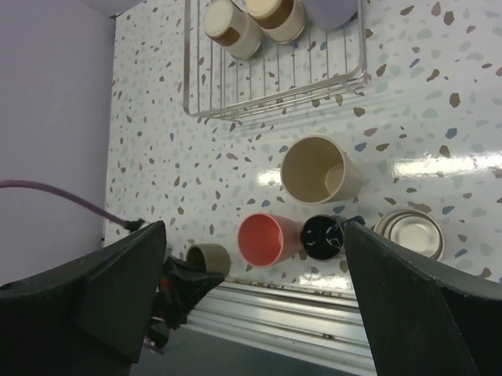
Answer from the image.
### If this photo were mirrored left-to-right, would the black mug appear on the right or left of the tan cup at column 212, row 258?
Left.

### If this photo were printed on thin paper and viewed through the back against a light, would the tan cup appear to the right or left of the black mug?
Right.

